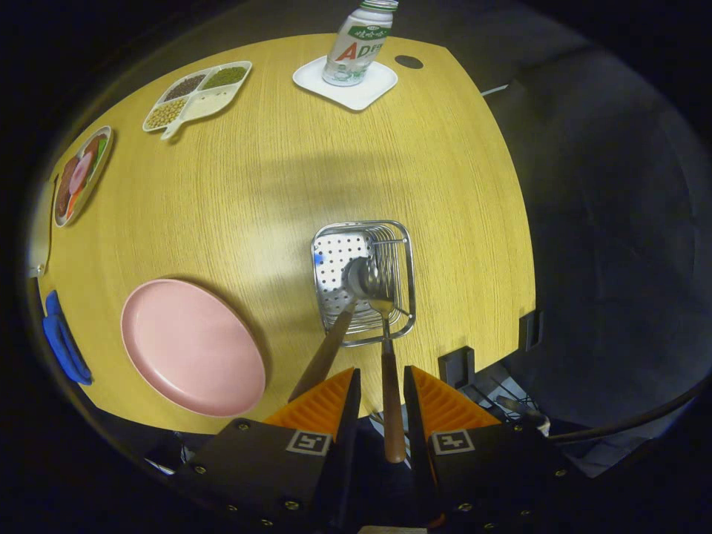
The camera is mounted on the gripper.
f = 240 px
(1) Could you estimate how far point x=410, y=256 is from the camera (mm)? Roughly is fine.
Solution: About 195 mm.
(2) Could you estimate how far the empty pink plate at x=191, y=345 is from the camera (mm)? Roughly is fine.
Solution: About 234 mm.
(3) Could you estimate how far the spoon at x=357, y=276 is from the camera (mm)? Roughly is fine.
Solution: About 249 mm.
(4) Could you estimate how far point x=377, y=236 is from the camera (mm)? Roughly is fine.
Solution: About 262 mm.
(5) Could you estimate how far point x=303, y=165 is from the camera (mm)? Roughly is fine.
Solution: About 263 mm.
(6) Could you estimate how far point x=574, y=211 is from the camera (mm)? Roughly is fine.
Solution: About 452 mm.
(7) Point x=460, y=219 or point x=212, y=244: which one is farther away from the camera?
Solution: Point x=460, y=219 is further away.
